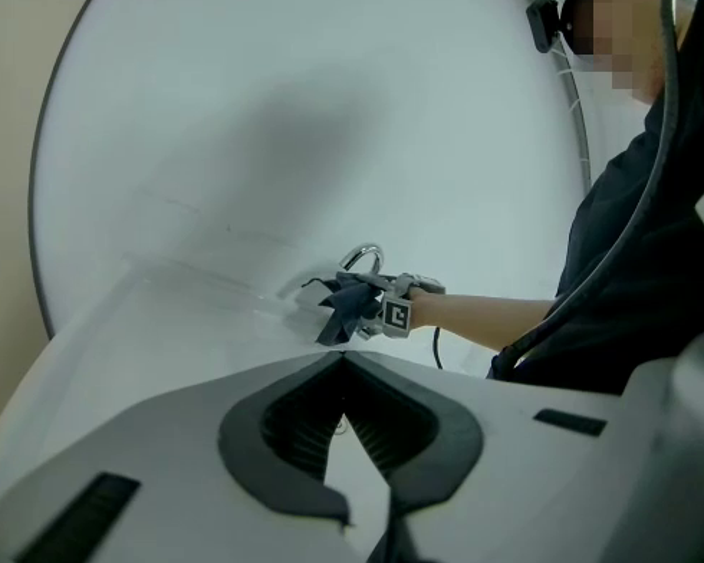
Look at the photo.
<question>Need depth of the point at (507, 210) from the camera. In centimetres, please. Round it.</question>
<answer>83 cm</answer>
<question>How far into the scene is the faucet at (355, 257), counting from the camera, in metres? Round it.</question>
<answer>0.57 m</answer>
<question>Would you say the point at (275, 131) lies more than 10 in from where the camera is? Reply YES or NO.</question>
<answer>YES</answer>
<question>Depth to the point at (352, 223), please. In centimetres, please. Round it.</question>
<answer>52 cm</answer>
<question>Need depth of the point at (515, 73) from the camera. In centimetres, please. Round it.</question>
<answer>56 cm</answer>
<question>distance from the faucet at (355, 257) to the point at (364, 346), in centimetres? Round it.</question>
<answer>26 cm</answer>
